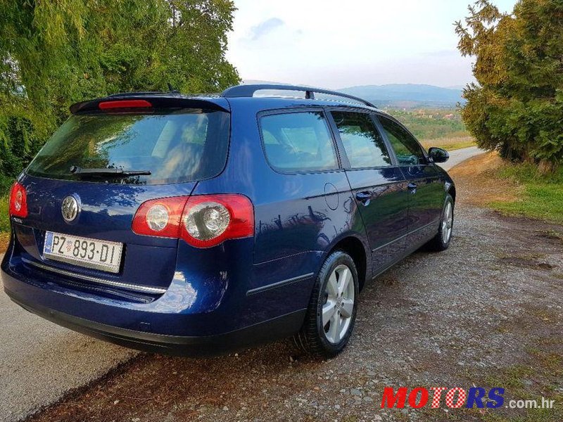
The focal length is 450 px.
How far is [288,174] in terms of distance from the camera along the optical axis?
2.66 metres

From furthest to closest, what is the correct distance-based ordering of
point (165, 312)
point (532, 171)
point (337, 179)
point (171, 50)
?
1. point (171, 50)
2. point (532, 171)
3. point (337, 179)
4. point (165, 312)

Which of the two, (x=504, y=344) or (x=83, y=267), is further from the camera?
(x=504, y=344)

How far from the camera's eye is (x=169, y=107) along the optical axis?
8.30ft

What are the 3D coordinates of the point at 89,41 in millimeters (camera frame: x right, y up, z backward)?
(-3218, 2841, -7496)

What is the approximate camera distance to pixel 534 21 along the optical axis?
40.2 feet

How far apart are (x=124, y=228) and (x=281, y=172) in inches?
36.3

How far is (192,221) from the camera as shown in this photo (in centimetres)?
217

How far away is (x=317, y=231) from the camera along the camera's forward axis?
275 cm

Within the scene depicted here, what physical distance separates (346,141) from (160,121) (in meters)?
1.50

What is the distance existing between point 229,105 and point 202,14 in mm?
28983

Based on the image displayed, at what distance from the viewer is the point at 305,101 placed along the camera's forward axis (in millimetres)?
3180

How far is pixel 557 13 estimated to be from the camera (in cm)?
1190

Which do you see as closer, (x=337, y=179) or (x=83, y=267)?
(x=83, y=267)

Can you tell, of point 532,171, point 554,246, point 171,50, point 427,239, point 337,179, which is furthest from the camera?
point 171,50

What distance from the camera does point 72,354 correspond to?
3076 mm

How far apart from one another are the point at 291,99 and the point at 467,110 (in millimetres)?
13385

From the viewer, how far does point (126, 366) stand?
2910 mm

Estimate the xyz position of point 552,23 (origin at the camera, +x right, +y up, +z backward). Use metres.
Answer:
(7.25, 5.02, -12.01)

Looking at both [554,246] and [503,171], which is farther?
[503,171]

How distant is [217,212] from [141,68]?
20.0m

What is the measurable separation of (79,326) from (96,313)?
19 centimetres

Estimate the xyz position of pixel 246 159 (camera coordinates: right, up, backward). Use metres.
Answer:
(-0.19, 0.28, -2.40)
